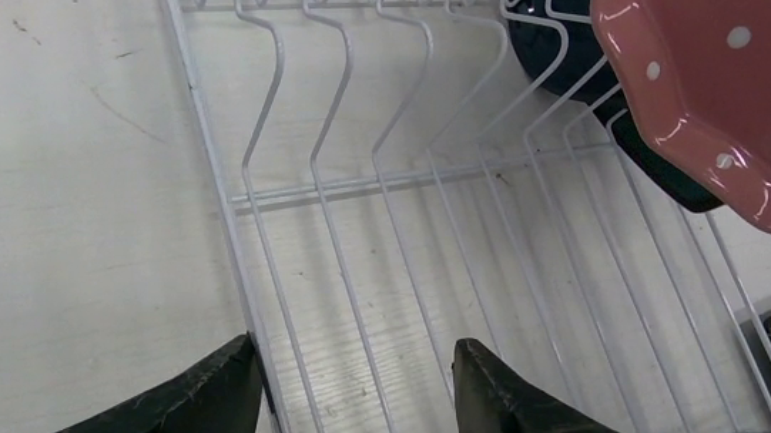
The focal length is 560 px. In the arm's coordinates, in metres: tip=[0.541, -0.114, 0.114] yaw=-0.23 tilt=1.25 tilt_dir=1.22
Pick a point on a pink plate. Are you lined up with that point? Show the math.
Pink plate: at (721, 32)
Where the gripper would land, going straight down: (287, 399)
Offset right in the picture ~ 0.107 m
Offset up in the picture ~ 0.103 m
Picture right, in the arm's axes = (cos(yaw), sin(yaw)) = (cos(-0.23), sin(-0.23)) = (0.974, -0.228)
Picture up, in the arm's axes = (-sin(yaw), cos(yaw)) = (0.228, 0.974)
Move = offset right * picture right + offset up * picture up = 0.107 * (0.974, -0.228) + 0.103 * (0.228, 0.974) = (0.128, 0.076) m
Goal = tip + move = (0.541, -0.114) + (0.128, 0.076) = (0.669, -0.038) m
Distance to move = sqrt(0.128**2 + 0.076**2) = 0.149 m
Lined up (within 0.02 m)? 0.149 >= 0.02, so no
